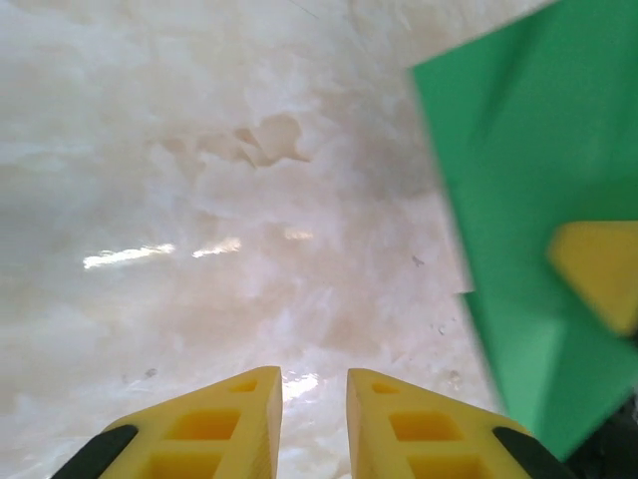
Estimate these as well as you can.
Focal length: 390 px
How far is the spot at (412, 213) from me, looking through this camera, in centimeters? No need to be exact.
approximately 27 centimeters

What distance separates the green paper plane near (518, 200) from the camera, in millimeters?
approximately 135 millimeters

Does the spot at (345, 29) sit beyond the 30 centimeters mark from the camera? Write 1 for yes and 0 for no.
0

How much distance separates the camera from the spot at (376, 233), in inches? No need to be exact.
approximately 10 inches

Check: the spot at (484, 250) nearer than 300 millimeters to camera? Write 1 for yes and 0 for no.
1

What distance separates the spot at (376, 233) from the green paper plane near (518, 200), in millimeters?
approximately 117 millimeters

